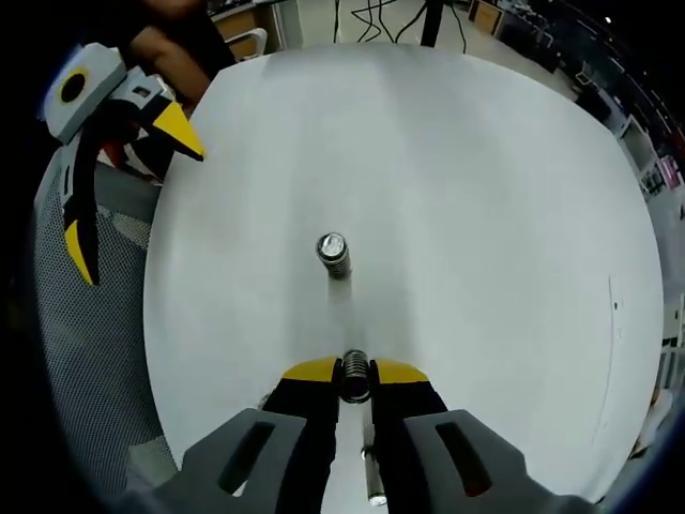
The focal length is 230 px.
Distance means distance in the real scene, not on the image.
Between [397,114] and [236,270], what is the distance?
0.221 meters

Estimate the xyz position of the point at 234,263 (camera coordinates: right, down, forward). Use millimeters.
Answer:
(-94, 2, 166)

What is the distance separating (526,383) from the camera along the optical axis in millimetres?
136

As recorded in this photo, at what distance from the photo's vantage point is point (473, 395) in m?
0.137

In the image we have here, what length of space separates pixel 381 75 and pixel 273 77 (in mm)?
152

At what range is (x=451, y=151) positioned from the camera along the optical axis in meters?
0.189

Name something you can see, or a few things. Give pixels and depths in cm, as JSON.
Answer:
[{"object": "spring", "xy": [353, 377], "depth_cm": 10.1}, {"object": "pin", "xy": [333, 255], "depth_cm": 10.6}]

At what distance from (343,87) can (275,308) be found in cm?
25.8

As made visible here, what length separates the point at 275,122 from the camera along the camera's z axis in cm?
20.3

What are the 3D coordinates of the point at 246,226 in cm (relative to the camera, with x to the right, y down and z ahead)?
(-8.7, -2.9, 17.3)

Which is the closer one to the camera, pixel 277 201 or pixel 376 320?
pixel 376 320

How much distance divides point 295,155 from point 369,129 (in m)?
0.077

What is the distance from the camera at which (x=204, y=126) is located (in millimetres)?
211

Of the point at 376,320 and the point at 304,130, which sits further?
the point at 304,130

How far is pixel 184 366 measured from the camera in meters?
0.144

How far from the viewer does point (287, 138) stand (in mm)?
195

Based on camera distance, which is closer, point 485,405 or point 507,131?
point 485,405

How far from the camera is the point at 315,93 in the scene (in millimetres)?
214
